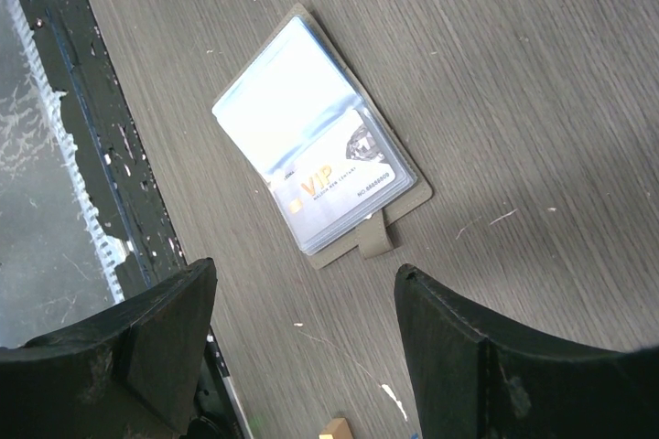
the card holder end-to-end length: 0.160 meters
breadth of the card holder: 0.097 meters
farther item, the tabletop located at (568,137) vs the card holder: the card holder
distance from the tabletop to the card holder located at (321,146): 0.143 meters
